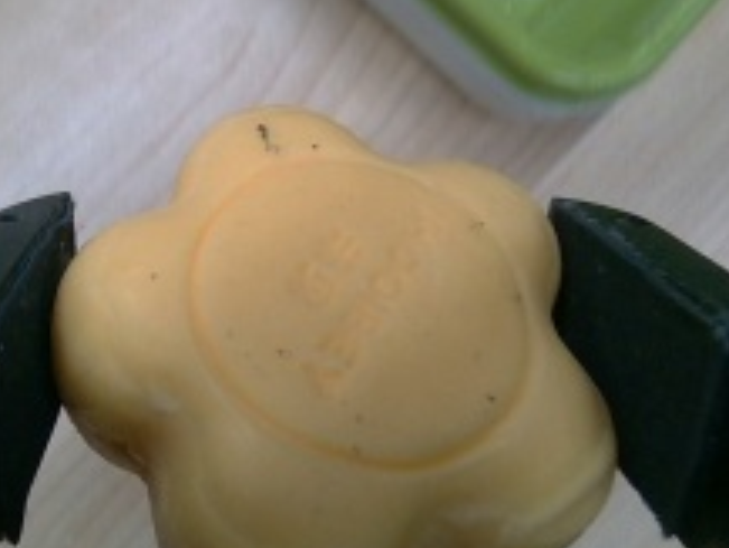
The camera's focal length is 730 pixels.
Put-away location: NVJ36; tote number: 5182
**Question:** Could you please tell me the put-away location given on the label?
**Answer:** NVJ36

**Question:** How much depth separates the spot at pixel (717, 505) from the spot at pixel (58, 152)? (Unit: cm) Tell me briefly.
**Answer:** The spot at pixel (58, 152) sits 8.7 centimeters further back.

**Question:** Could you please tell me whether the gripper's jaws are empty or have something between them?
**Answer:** They have something between them.

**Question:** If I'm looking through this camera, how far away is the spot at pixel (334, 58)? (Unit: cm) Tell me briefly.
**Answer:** Estimated at 17.2 centimeters.

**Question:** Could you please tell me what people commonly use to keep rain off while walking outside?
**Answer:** An umbrella

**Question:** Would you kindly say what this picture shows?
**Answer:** It shows a yellow-orange, flower-shaped object between two dark gripper jaws above a pale wood-grained surface.

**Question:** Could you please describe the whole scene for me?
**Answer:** A yellow-orange, flower-shaped object with a round raised outline and faint embossed lettering sits between two dark gripper jaws. It has a few small dark specks on its surface. Behind it is a pale, wood-grained surface, with part of a green and white item at the top right.

